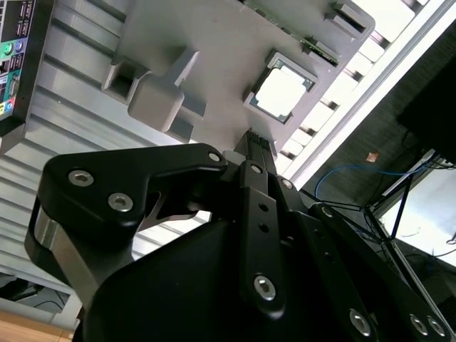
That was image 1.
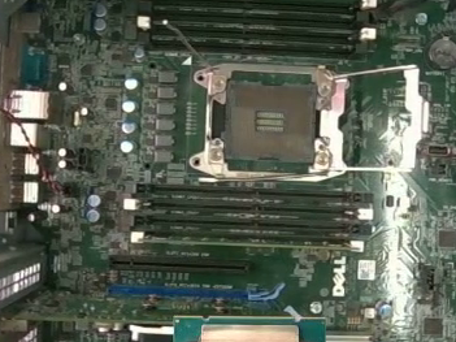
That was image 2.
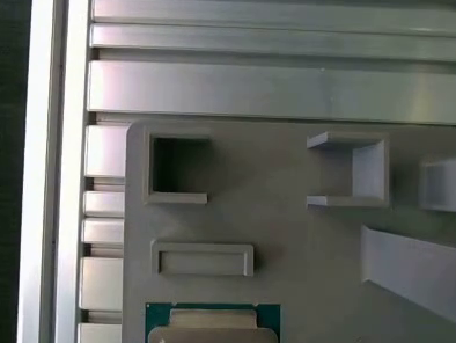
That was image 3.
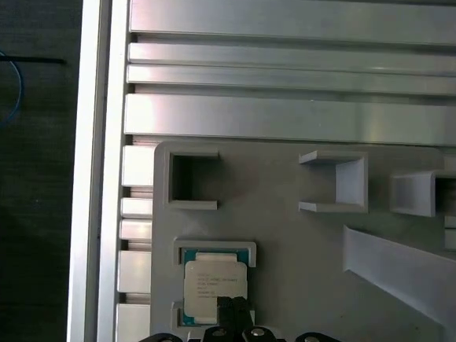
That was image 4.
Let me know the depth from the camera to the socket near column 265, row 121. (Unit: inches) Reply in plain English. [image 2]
About 13.3 inches from the camera.
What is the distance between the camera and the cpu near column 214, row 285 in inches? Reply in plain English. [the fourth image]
Its depth is about 8.3 inches.
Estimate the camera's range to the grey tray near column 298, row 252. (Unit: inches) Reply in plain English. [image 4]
Roughly 9.0 inches from the viewpoint.
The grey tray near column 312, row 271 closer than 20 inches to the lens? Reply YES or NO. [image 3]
YES
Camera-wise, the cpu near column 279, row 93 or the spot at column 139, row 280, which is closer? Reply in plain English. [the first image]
The spot at column 139, row 280 is nearer.
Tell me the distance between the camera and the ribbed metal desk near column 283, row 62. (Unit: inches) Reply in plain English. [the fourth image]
Approximately 9.5 inches.
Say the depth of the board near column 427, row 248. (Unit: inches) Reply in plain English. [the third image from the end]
I'd estimate 13.3 inches.
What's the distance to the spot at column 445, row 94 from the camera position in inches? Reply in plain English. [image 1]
The camera is 41.8 inches from the spot at column 445, row 94.
